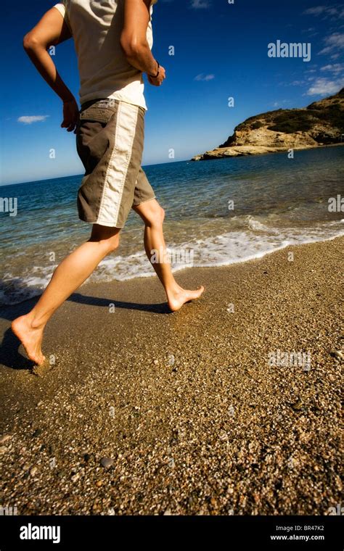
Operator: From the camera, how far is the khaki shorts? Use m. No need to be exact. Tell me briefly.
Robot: In camera coordinates, the khaki shorts has a depth of 1.3 metres.
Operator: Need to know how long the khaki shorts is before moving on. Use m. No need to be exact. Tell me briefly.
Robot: Lengthwise, the khaki shorts comes in at around 0.5 metres.
